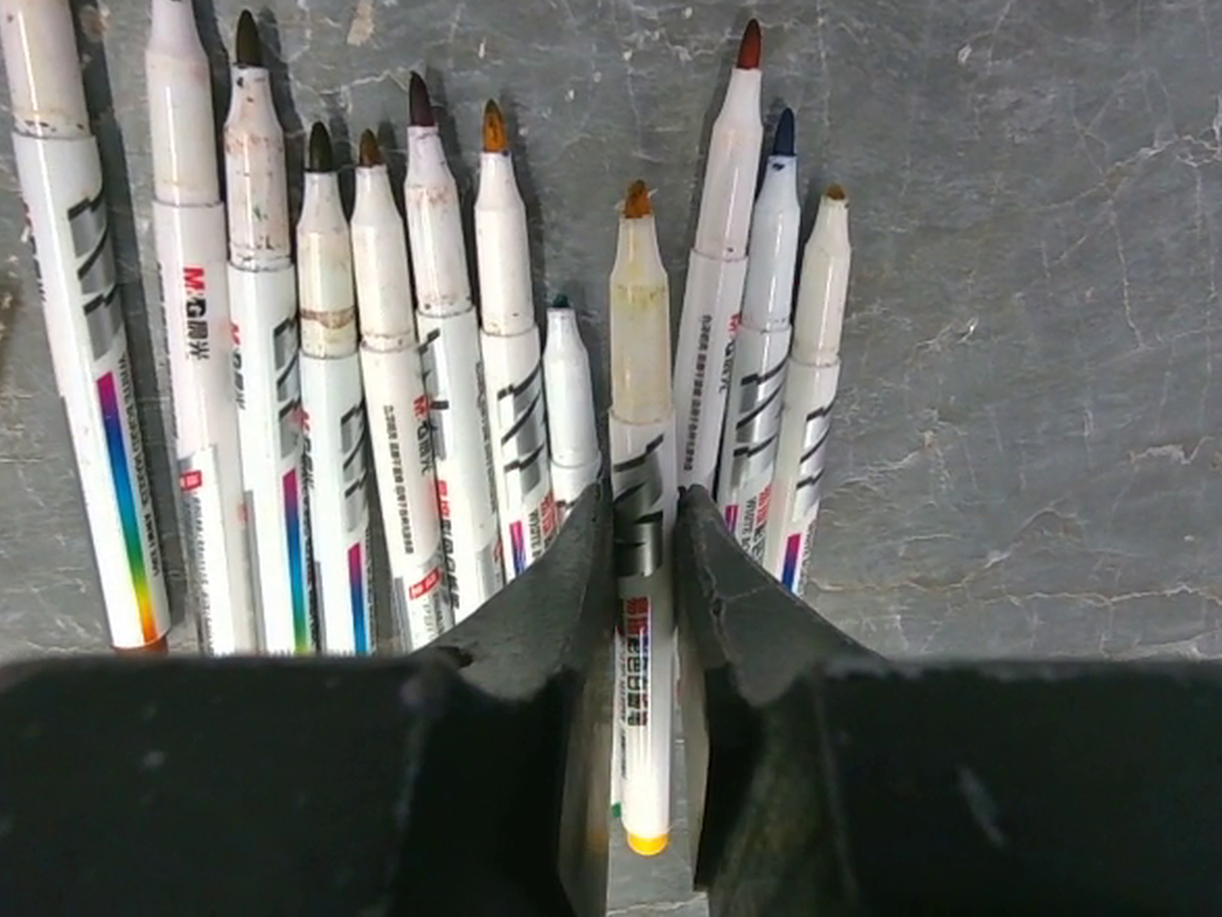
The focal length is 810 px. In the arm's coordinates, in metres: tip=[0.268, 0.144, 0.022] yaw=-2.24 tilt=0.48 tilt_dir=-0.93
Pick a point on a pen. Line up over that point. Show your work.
Pen: at (57, 148)
Going straight down, the gripper lands at: (648, 512)
Offset right in the image ≈ -0.084 m
Offset up in the image ≈ 0.066 m
Image right, in the arm's axes = (cos(yaw), sin(yaw)) = (cos(-2.24), sin(-2.24)) = (-0.620, -0.784)
Image up, in the arm's axes = (-sin(yaw), cos(yaw)) = (0.784, -0.620)
Move = offset right · image right + offset up · image up = -0.084 · (-0.620, -0.784) + 0.066 · (0.784, -0.620) = (0.104, 0.025) m
Goal = tip + move = (0.268, 0.144) + (0.104, 0.025) = (0.372, 0.169) m
Distance to move = √(0.104² + 0.025²) = 0.107 m
Lined up to begin with (within 0.02 m)? 0.107 ≥ 0.02, so no
